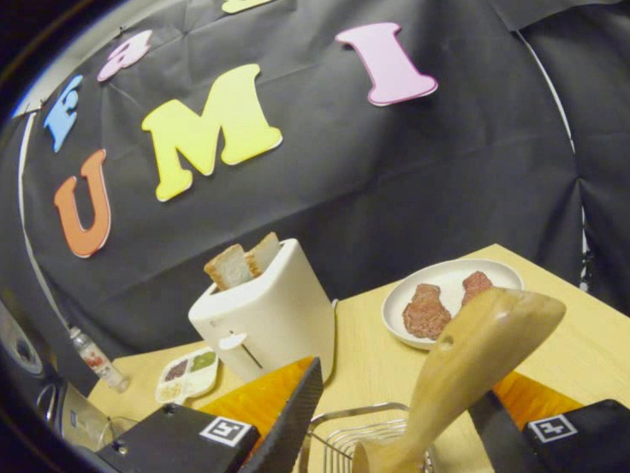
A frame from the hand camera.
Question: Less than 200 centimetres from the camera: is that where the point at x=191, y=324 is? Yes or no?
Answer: Yes.

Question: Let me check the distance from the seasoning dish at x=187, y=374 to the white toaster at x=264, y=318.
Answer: 30.3 centimetres.

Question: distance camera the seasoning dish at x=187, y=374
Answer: 40.9 centimetres.

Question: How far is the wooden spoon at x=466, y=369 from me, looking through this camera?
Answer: 6.7 centimetres.

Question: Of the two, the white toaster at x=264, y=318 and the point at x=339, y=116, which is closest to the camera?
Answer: The white toaster at x=264, y=318.

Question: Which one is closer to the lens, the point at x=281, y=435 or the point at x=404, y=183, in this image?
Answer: The point at x=281, y=435.

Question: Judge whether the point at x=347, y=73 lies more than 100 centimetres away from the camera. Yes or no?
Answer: No.

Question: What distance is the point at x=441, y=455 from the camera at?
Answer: 13.6 centimetres.

